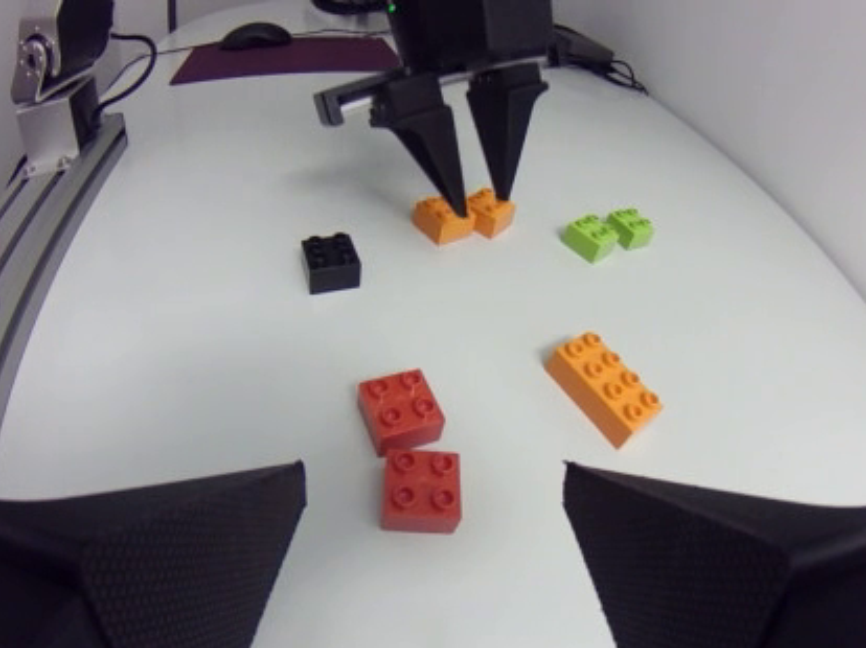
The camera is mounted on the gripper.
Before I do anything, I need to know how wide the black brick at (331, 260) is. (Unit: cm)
Approximately 3.1 centimeters.
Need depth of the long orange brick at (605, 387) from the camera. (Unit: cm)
Looks like 24.3 centimeters.
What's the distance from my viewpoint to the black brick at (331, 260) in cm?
I'd say 27.2 centimeters.
